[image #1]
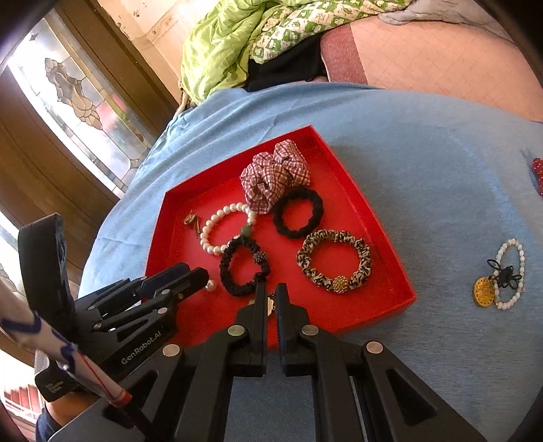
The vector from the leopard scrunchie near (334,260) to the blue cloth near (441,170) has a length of 168mm.
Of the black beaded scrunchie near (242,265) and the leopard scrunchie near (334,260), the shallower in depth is the leopard scrunchie.
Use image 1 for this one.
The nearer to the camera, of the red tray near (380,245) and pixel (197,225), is the red tray near (380,245).
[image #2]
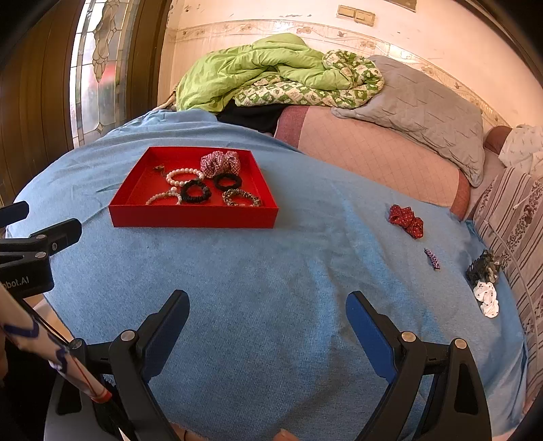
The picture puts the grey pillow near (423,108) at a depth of 485mm.
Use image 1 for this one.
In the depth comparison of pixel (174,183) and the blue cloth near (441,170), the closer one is the blue cloth near (441,170).
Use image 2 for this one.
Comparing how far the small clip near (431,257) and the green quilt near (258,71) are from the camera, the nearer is the small clip.
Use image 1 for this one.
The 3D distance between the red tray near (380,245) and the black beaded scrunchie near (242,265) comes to 126mm.
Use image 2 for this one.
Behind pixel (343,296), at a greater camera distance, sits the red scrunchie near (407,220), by 140mm.
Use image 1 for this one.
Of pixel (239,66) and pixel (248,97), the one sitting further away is pixel (239,66).
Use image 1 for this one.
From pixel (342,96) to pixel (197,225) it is 367mm.
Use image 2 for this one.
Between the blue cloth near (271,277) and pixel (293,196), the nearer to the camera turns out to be the blue cloth near (271,277).
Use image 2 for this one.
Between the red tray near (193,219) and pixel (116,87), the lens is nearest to the red tray near (193,219).
